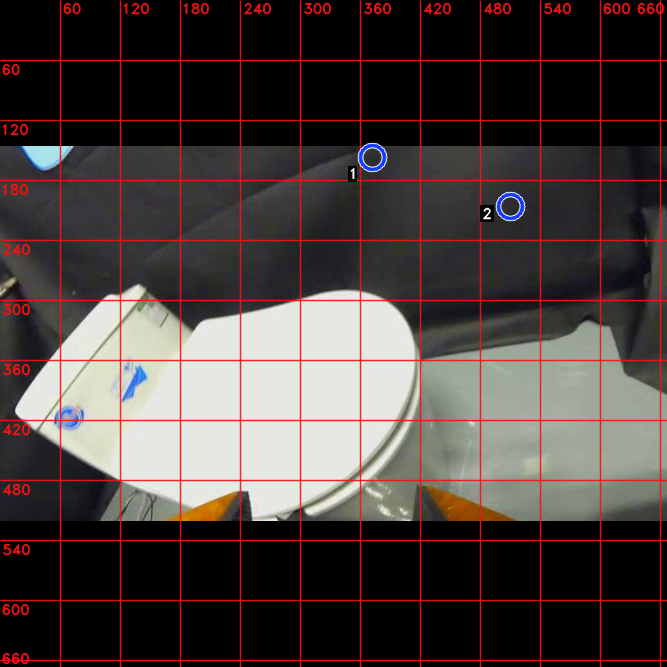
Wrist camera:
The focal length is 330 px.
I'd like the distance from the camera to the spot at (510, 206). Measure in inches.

20.7

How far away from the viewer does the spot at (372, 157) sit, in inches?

20.6

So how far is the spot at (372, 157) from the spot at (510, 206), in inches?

10.8

